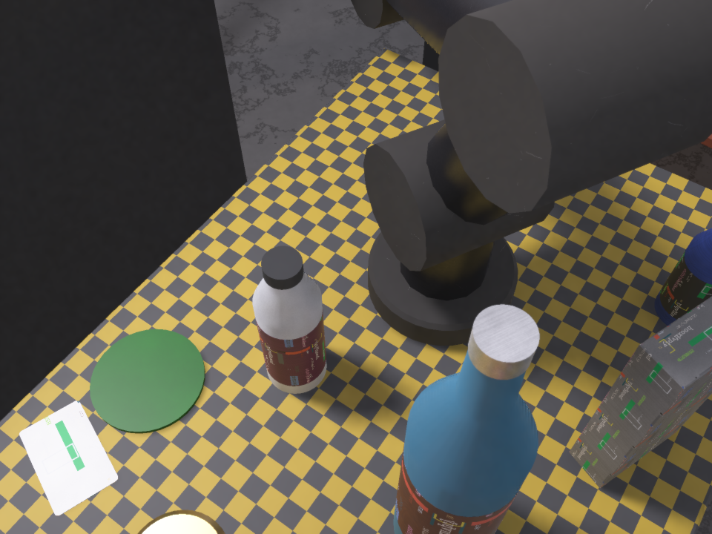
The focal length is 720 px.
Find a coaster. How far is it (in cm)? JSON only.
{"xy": [147, 381], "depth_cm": 63.9}
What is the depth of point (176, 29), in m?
1.021
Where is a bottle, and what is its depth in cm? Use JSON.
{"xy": [290, 322], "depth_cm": 54.2}
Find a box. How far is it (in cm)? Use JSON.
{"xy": [650, 397], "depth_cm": 47.0}
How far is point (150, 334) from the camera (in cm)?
66.7
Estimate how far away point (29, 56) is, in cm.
83.7
